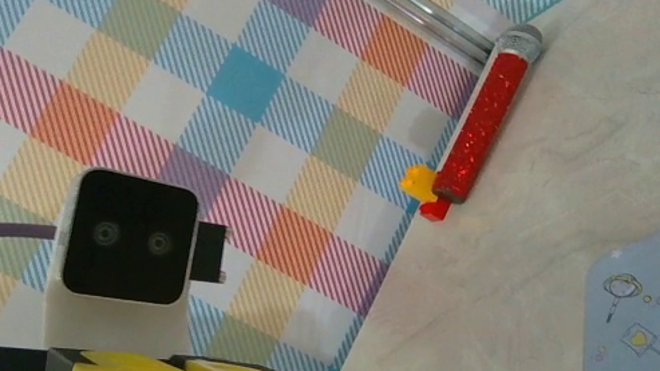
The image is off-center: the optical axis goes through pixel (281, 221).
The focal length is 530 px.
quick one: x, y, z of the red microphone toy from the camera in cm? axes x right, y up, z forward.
[23.4, 11.0, 61.0]
